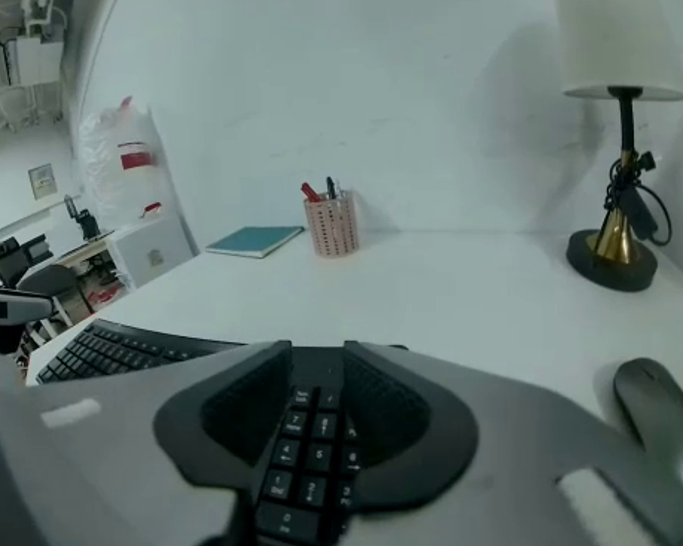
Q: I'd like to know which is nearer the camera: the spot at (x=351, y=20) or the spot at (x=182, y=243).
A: The spot at (x=351, y=20)
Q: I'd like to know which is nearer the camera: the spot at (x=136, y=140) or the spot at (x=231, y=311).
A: The spot at (x=231, y=311)
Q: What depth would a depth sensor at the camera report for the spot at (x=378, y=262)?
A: Approximately 13.6 in
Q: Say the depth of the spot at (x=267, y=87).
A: Approximately 14.4 in
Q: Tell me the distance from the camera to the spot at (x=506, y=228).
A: Approximately 13.4 in
